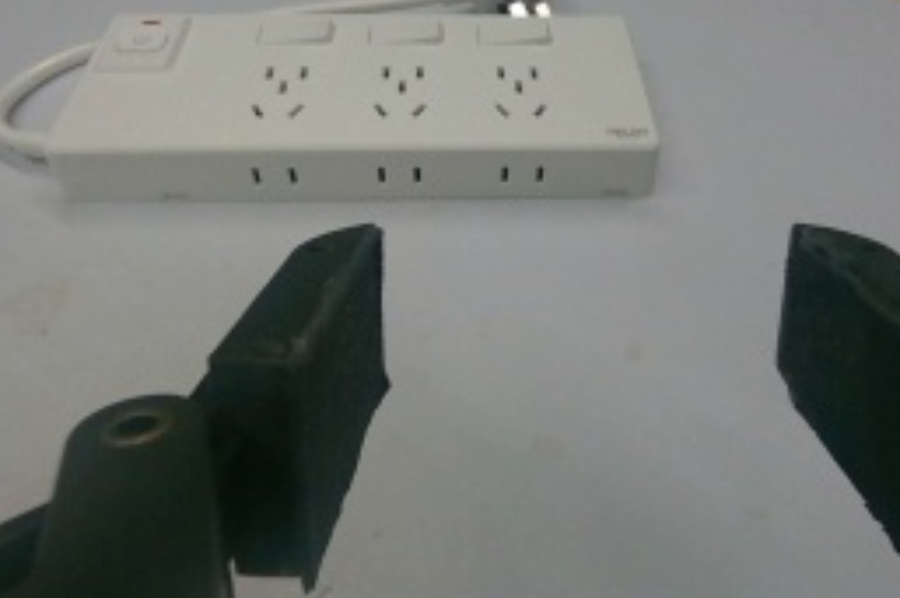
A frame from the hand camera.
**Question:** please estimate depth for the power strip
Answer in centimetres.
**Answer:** Around 27.4 cm.

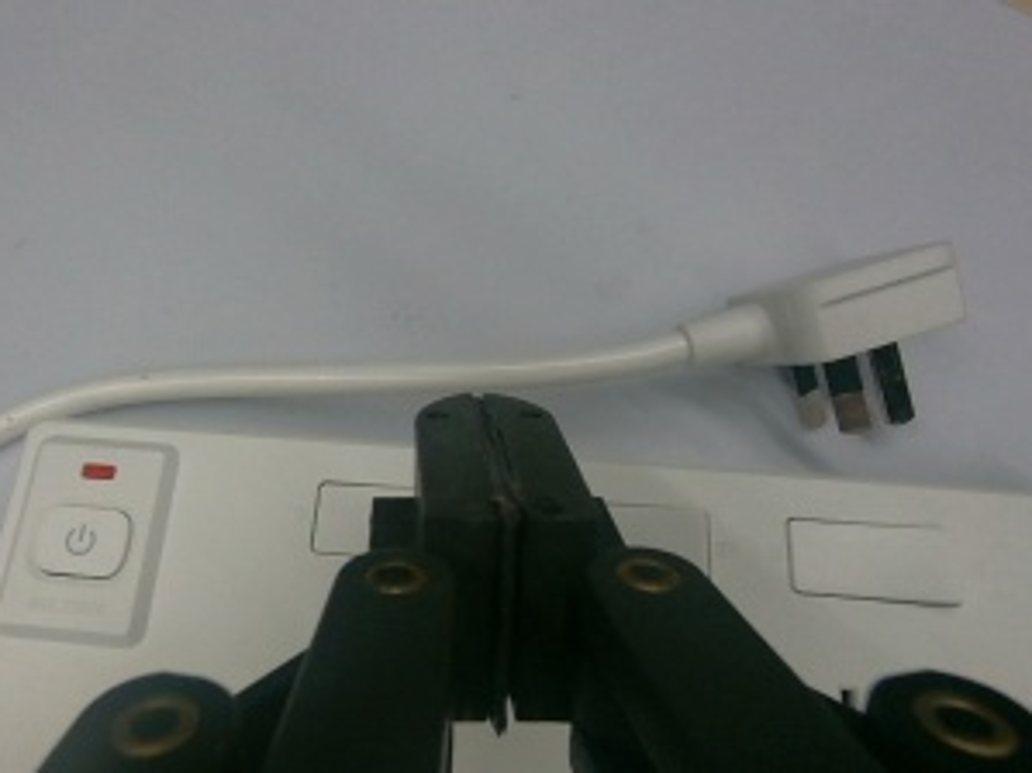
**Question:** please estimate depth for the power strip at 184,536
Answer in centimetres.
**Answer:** Around 14.4 cm.

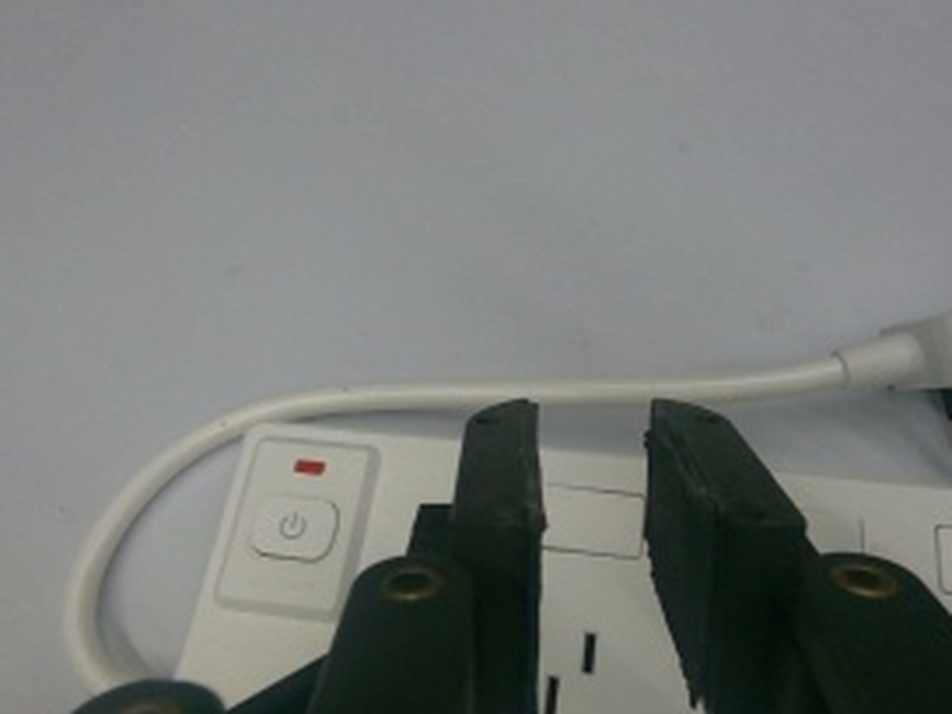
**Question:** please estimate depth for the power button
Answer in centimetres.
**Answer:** Around 16.4 cm.

